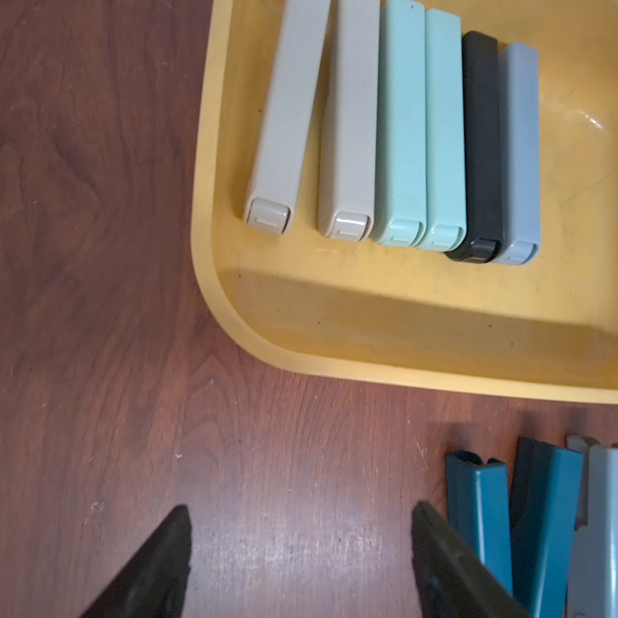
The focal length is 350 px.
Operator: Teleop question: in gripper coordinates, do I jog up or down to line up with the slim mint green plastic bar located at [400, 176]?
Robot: up
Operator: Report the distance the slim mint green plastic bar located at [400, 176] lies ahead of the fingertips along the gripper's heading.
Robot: approx. 6.2 in
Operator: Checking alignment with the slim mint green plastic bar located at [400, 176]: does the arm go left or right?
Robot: right
